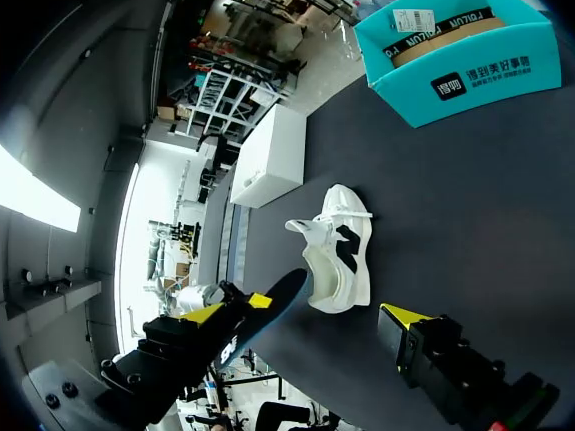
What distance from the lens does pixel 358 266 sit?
402mm

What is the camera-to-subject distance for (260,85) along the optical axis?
9.839ft

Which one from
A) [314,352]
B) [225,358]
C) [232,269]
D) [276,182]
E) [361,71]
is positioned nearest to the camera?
[225,358]

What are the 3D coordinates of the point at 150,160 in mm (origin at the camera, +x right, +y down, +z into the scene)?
(-3235, -1341, 4075)

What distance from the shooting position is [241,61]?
8.683ft

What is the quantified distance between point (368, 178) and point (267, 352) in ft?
2.346

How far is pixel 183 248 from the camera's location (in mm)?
4015

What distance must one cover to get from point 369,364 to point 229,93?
15.184 feet

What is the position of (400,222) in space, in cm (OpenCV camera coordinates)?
(21.8, 1.1, 36.5)

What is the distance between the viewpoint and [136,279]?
3566mm

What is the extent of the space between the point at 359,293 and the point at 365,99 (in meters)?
0.516

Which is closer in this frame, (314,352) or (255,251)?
(314,352)

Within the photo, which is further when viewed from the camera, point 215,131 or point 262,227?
point 215,131

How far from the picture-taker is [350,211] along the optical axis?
0.421 meters

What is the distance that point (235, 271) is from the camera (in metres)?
1.157

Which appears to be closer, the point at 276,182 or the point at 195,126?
the point at 276,182

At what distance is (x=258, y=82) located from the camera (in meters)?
2.967

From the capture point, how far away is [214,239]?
182.4 centimetres

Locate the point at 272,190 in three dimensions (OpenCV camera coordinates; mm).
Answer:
(-55, -92, 766)

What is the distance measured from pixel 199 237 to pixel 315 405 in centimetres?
343.7

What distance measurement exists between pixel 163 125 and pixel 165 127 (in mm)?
93

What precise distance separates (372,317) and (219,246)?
4.757ft

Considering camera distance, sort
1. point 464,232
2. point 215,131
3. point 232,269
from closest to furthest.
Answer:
point 464,232 < point 232,269 < point 215,131
